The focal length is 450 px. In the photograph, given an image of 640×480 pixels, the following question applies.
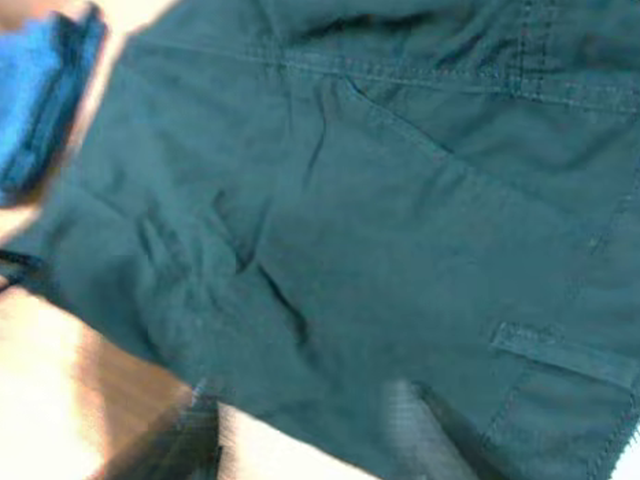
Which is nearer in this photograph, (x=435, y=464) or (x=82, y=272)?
(x=435, y=464)

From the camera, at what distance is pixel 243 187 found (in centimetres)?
28.1

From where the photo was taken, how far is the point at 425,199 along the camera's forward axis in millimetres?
215

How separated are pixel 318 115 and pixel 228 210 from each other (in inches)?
3.21

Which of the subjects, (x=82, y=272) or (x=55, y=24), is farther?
(x=55, y=24)

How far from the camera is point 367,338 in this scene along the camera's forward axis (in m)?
0.212

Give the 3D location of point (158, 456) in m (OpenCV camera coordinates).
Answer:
(-0.022, 0.030, 0.061)

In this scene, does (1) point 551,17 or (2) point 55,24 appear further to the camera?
(2) point 55,24

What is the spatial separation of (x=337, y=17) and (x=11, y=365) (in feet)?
1.529

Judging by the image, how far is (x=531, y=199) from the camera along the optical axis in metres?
0.187

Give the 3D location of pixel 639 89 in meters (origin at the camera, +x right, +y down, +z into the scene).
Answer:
(0.111, -0.052, 0.152)

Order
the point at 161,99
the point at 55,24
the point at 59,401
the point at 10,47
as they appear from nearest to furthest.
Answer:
the point at 161,99, the point at 59,401, the point at 55,24, the point at 10,47

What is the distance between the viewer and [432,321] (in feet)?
0.658

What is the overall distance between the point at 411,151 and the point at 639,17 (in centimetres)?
10.3

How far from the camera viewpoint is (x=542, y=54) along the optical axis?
16.3cm

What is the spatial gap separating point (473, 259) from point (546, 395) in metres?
0.061

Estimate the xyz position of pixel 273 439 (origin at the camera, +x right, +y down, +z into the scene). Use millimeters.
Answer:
(-27, 116, 258)

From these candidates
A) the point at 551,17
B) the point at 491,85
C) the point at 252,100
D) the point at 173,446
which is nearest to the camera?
the point at 173,446

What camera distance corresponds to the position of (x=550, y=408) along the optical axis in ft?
0.553

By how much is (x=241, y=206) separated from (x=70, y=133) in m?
0.357

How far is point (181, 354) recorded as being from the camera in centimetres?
27.4

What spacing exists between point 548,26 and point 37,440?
0.478m

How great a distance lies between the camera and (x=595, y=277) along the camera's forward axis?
0.169m
